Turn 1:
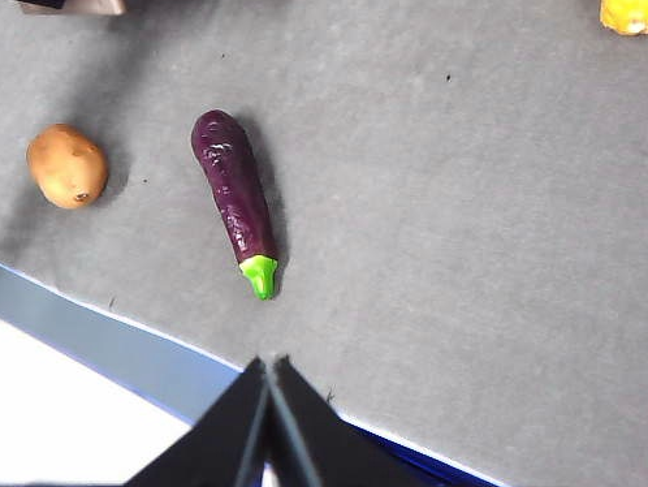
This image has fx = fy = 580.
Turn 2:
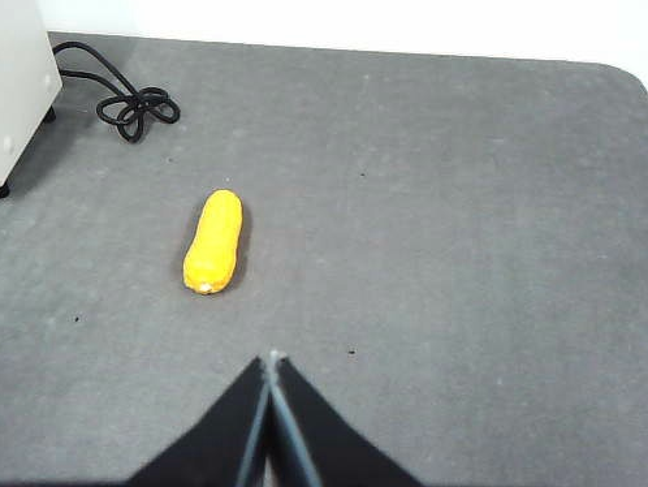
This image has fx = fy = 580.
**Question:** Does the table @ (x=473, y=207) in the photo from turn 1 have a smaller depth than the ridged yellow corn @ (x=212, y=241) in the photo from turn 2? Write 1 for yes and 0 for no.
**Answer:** 1

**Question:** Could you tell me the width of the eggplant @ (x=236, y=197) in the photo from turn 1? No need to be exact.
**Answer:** 38 mm

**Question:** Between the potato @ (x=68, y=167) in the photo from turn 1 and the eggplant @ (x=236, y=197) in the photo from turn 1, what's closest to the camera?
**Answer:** The eggplant

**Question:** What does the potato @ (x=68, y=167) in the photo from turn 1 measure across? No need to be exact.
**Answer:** 62 mm

